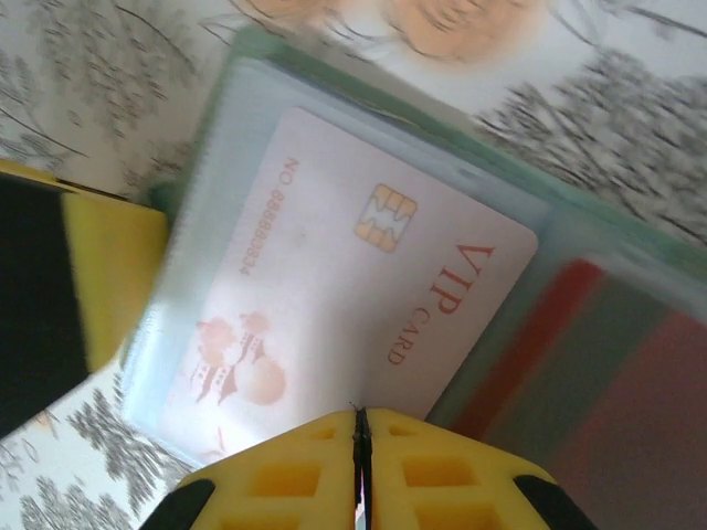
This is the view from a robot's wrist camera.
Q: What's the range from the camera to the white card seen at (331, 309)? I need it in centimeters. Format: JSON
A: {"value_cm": 9.5}
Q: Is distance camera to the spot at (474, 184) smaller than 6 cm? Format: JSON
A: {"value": false}
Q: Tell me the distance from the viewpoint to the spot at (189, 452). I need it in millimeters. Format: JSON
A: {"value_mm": 114}
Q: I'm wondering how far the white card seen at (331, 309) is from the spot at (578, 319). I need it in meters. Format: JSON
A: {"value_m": 0.050}
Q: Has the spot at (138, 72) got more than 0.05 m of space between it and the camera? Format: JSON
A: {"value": true}
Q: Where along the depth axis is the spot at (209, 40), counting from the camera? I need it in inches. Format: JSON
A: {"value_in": 4.2}
